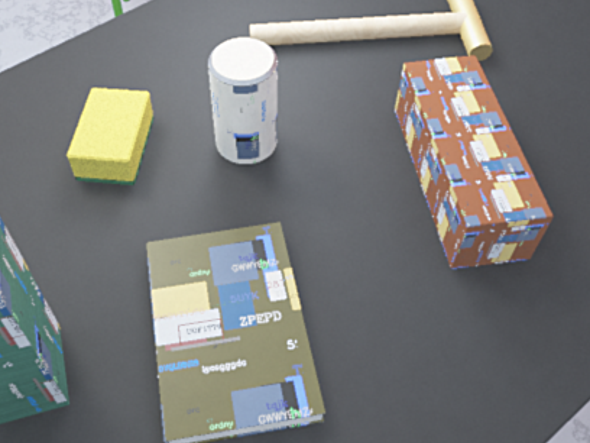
<question>Is the spot at pixel (341, 74) nearer the camera than the can located at (245, 99) is?
A: Yes B: No</question>
<answer>B: No</answer>
<question>which is deeper the spot at pixel (220, 129) or the spot at pixel (162, 32)
A: the spot at pixel (220, 129) B: the spot at pixel (162, 32)</question>
<answer>B: the spot at pixel (162, 32)</answer>
<question>What's farther from the viewpoint: the spot at pixel (389, 112) or the spot at pixel (315, 422)?
A: the spot at pixel (389, 112) B: the spot at pixel (315, 422)</question>
<answer>A: the spot at pixel (389, 112)</answer>
<question>What's the depth to the spot at pixel (9, 387)?
A: 518 millimeters B: 140 millimeters C: 269 millimeters</question>
<answer>A: 518 millimeters</answer>
<question>I want to know how far the can located at (245, 99) is from the spot at pixel (9, 387).
A: 323 millimeters B: 1785 millimeters C: 571 millimeters D: 1010 millimeters</question>
<answer>A: 323 millimeters</answer>
<question>Find the distance between the spot at pixel (158, 259) and the camera.
A: 636 millimeters B: 298 millimeters</question>
<answer>A: 636 millimeters</answer>
